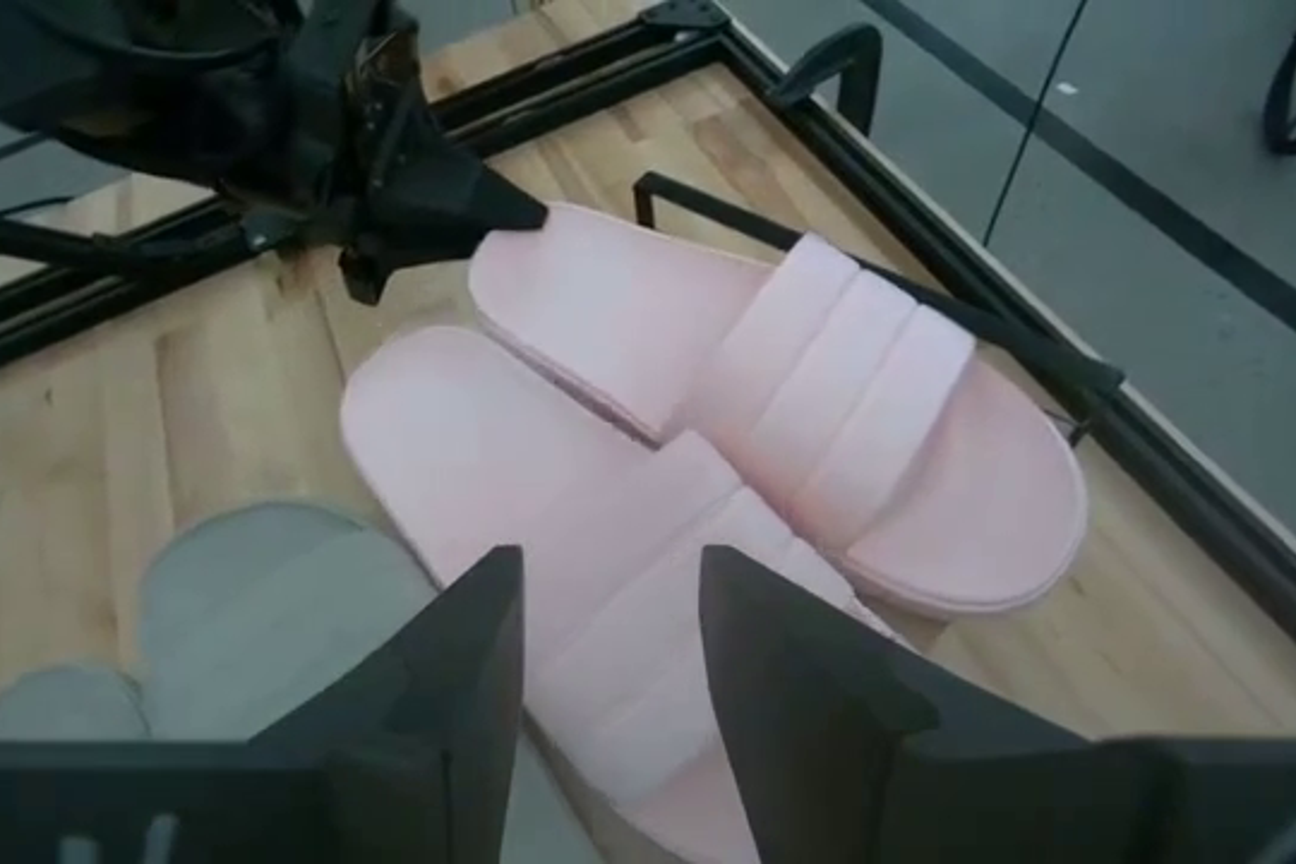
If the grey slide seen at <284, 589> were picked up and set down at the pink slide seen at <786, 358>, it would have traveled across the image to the right.
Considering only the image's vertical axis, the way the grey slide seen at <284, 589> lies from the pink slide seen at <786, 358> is down.
